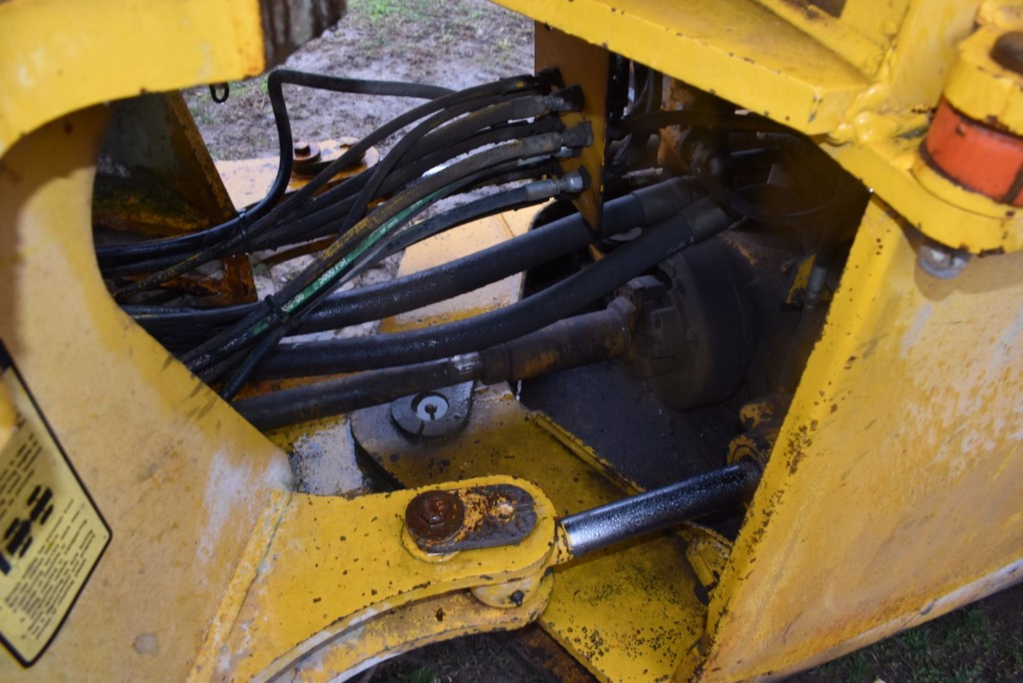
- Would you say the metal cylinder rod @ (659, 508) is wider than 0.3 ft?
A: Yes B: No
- B: No
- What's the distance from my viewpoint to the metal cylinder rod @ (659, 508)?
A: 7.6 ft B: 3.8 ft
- B: 3.8 ft
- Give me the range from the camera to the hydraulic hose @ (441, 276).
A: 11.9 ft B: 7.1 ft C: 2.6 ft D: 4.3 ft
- D: 4.3 ft
